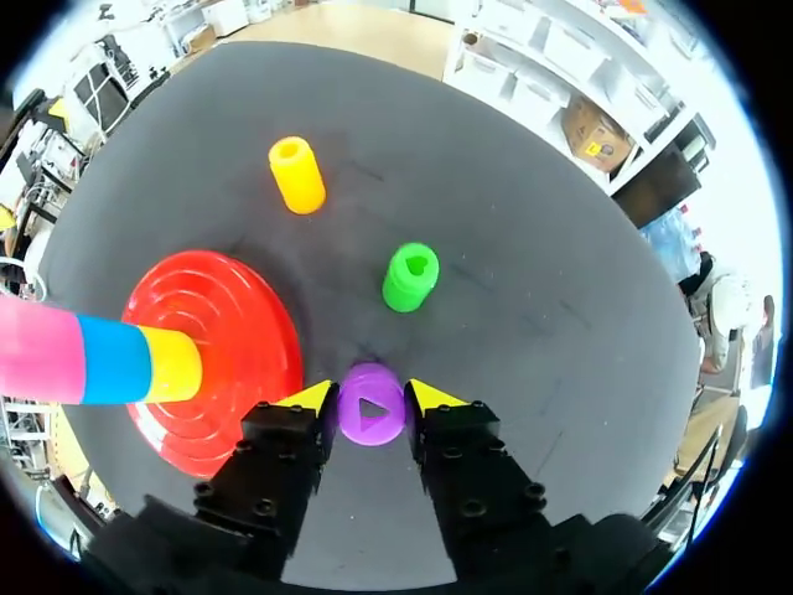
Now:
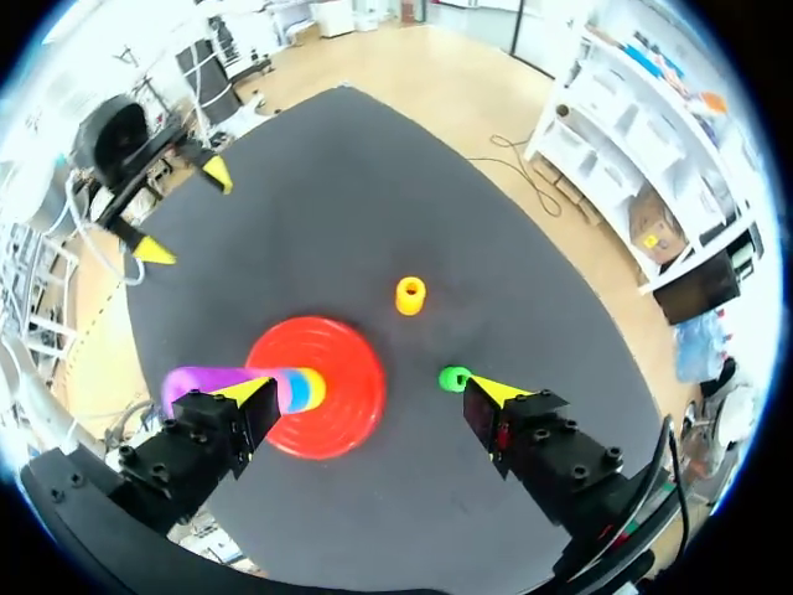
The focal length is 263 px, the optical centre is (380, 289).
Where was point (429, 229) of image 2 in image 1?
[320, 114]
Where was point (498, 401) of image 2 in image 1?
on the gripper
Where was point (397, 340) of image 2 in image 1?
[295, 250]
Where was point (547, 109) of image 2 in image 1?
[453, 49]
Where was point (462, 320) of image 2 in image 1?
[392, 197]
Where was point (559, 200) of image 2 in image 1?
hidden
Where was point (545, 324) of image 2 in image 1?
[517, 185]
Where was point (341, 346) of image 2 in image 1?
[208, 278]
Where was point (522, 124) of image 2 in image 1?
[431, 69]
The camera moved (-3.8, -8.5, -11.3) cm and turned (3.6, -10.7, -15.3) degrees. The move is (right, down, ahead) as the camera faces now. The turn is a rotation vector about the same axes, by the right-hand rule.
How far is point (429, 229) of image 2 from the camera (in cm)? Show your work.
Match in image 1: (320, 114)
Lens distortion: too large to triangulate
Estimated depth ≈ 34.3 cm
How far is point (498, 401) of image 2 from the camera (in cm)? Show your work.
Match in image 1: it moves with the camera, so can't triangulate
Estimated depth ≈ 8.6 cm
